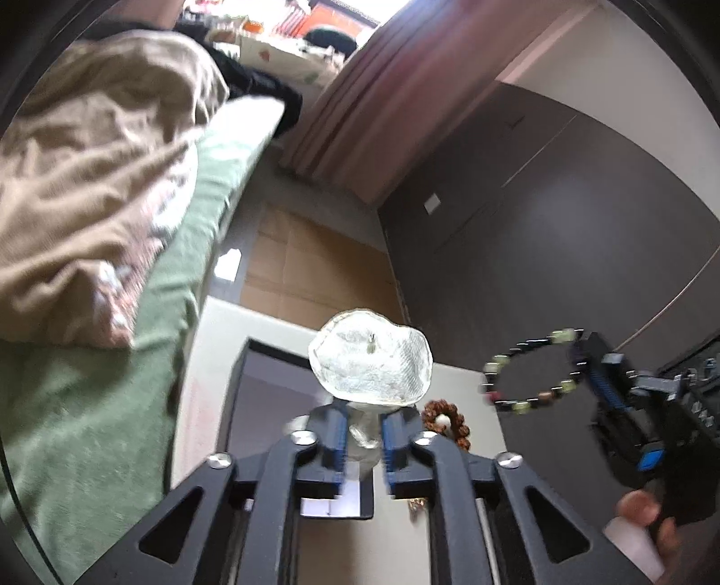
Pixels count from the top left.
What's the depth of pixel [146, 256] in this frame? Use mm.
Roughly 208 millimeters from the viewpoint.
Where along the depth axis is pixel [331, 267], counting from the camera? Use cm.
That's 113.5 centimeters.
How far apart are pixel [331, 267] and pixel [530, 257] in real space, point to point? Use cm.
I get 76.8 centimeters.
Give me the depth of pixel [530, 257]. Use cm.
77.2 centimeters or so.
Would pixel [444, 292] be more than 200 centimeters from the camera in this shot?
no
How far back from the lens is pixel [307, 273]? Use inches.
40.5 inches, roughly.
